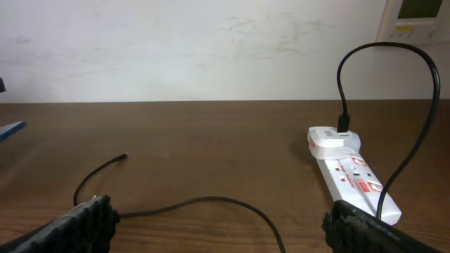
How far must I translate sideways so my jaws align with the white adapter seen at (334, 140)?
(A) 6.5 inches to the left (B) 6.5 inches to the right
(B) 6.5 inches to the right
What is the remaining forward travel for the fingers to reach the white adapter seen at (334, 140)?
(A) 4.7 inches (B) 9.1 inches
(B) 9.1 inches
